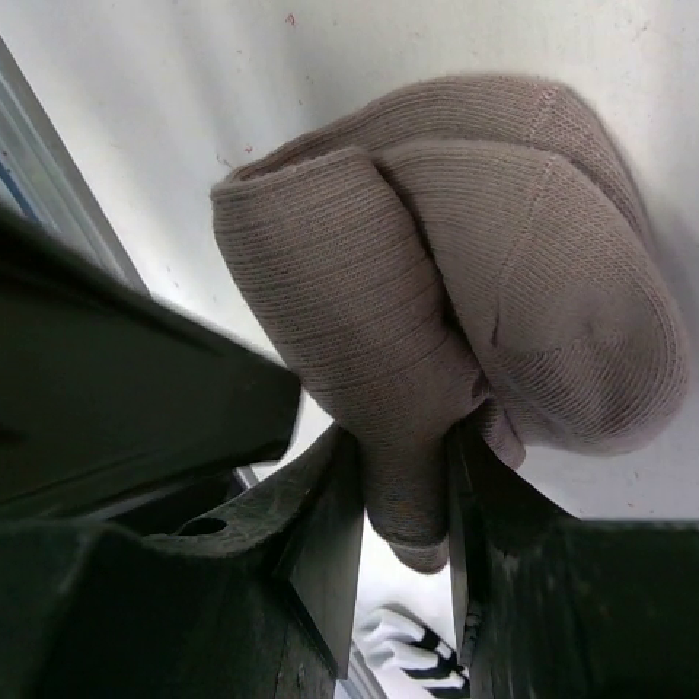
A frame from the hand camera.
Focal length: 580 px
Question: The distance from the gripper fingertips to the taupe sock at column 552, row 287 is what (centimeters)? Roughly is fine. Leave out the unit.
Answer: 6

